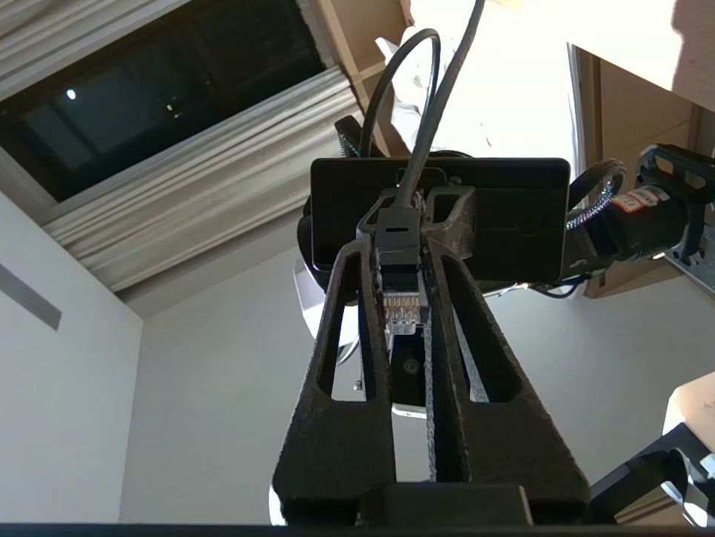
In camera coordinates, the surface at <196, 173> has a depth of 8 ft.
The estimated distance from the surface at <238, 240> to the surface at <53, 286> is 3 ft.
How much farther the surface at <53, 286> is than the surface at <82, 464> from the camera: 1 ft.
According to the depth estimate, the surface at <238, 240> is 9 ft from the camera.
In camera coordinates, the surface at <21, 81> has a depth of 7 ft.
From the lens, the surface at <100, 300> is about 9 ft away.
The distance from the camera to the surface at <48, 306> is 7 ft.
